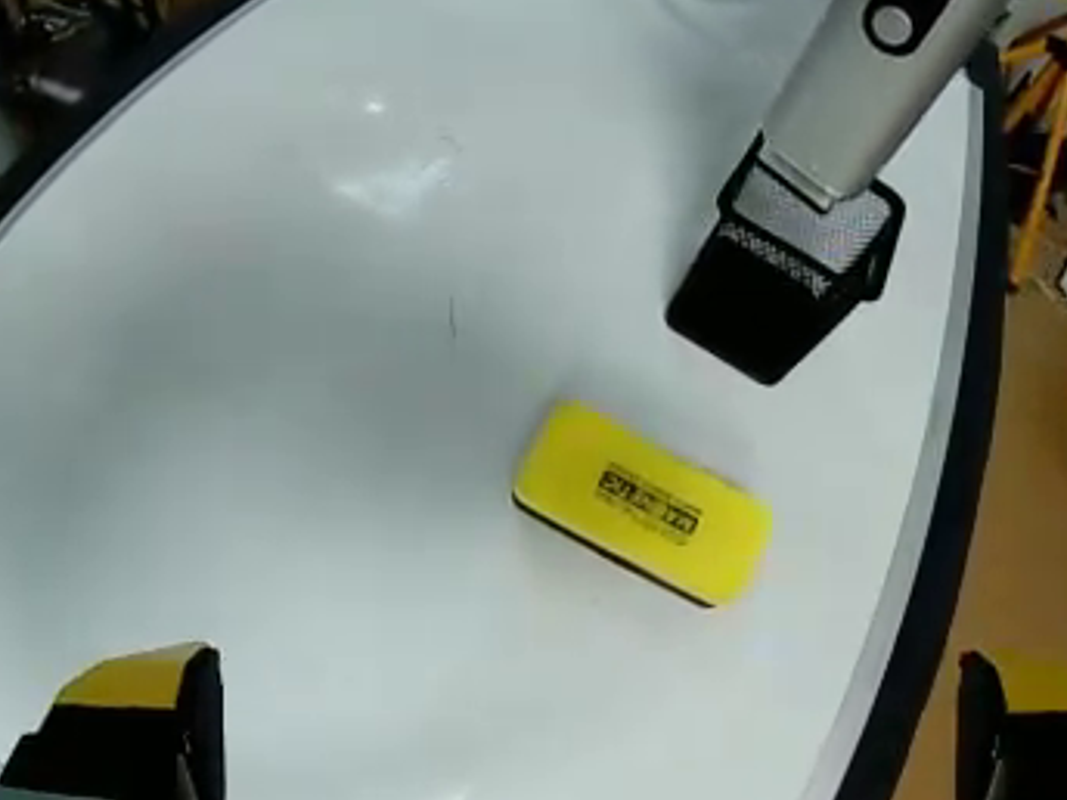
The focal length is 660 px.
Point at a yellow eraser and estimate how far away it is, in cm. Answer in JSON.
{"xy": [612, 488], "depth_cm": 27.6}
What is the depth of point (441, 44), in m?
0.413
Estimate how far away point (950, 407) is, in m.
0.357
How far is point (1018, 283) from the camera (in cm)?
157.8
